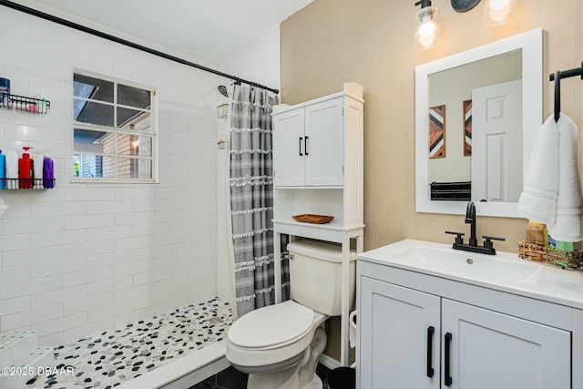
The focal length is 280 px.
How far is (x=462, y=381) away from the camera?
972 mm

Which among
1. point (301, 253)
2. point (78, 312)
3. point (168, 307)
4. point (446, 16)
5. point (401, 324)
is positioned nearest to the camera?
point (401, 324)

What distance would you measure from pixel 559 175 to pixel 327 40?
5.24 feet

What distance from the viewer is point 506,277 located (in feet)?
3.75

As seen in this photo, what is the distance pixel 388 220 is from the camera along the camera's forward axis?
1646 millimetres

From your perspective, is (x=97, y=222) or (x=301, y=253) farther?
(x=97, y=222)

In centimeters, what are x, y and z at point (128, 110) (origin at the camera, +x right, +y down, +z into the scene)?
(-152, -78, 257)

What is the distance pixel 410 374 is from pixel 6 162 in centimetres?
267

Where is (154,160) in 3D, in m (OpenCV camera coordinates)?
(-1.32, -0.32, 2.66)

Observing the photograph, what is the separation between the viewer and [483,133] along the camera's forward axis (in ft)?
4.33

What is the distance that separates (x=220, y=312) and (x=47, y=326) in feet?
4.33

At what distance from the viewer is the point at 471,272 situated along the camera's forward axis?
47.6 inches

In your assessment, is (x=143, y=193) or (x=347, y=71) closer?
(x=347, y=71)

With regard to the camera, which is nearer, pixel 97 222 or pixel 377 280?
pixel 377 280

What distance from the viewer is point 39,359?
1.82 meters

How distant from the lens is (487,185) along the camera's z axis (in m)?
1.31

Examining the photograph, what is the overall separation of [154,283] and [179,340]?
2.16 feet

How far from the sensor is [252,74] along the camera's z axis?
103 inches

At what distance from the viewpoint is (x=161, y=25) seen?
2348 millimetres

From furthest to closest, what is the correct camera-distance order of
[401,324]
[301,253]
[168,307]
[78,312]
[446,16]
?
[168,307], [78,312], [301,253], [446,16], [401,324]

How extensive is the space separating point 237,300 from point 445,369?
1406 mm

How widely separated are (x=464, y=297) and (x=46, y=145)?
2784 mm

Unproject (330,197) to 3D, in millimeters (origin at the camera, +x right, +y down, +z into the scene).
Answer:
(270, 19, 1922)
